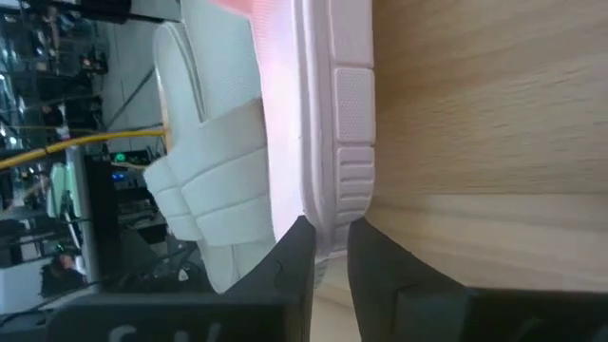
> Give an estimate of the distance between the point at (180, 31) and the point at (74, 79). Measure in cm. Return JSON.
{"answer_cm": 561.7}
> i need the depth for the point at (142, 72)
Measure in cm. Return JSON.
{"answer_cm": 349.9}
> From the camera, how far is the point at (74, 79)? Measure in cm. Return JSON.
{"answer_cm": 460.7}
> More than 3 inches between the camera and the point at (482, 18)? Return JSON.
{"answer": true}
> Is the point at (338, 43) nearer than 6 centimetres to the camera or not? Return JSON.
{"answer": false}
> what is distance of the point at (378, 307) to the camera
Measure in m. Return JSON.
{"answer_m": 0.071}
